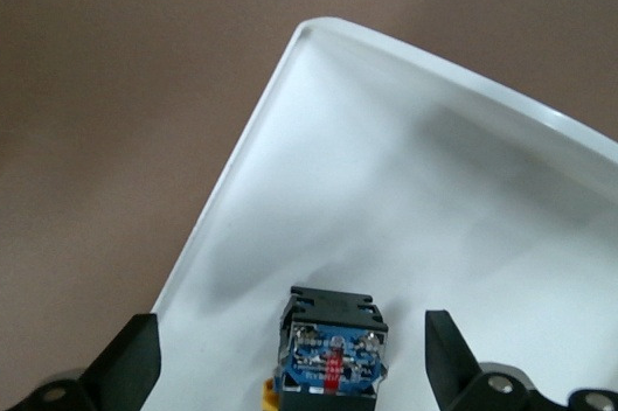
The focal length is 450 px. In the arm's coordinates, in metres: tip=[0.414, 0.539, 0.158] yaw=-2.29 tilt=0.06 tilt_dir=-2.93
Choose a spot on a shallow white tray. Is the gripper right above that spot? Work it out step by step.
Shallow white tray: at (390, 175)
Going straight down, the gripper lands at: (291, 319)
Error right in the image: about 0.039 m
Error up in the image: about 0.050 m
Image right, in the arm's axes = (cos(yaw), sin(yaw)) = (cos(-2.29), sin(-2.29)) = (-0.659, -0.752)
Image up, in the arm's axes = (-sin(yaw), cos(yaw)) = (0.752, -0.659)
Move = error right * image right + error up * image up = 0.039 * (-0.659, -0.752) + 0.050 * (0.752, -0.659) = (0.012, -0.062) m
New position = tip + move = (0.414, 0.539) + (0.012, -0.062) = (0.426, 0.477) m
Distance to move = sqrt(0.012^2 + (-0.062)^2) = 0.063 m
Lined up (within 0.02 m)? 0.063 >= 0.02, so no
